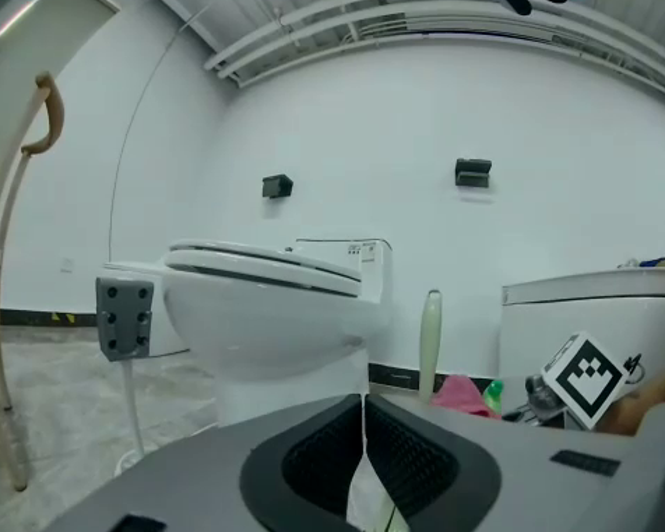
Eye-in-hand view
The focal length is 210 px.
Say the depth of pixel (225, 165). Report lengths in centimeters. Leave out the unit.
170.8

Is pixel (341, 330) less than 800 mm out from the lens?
Yes

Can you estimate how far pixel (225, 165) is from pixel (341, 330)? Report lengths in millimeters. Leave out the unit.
1873

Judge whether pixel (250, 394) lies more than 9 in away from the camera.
Yes

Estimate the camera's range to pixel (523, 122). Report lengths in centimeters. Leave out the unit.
82.8

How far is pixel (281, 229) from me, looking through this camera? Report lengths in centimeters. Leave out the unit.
130.5

